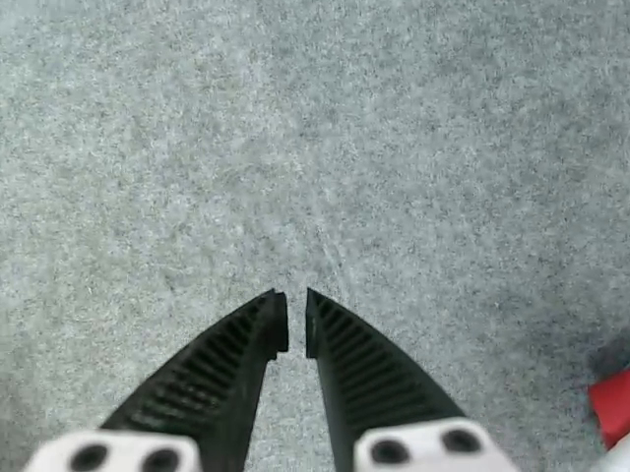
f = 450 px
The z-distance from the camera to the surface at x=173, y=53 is 26.5 cm.
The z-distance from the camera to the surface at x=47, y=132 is 28.0 cm.
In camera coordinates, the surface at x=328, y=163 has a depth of 26.2 cm.
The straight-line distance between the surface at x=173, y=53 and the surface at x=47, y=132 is 9.5 cm.
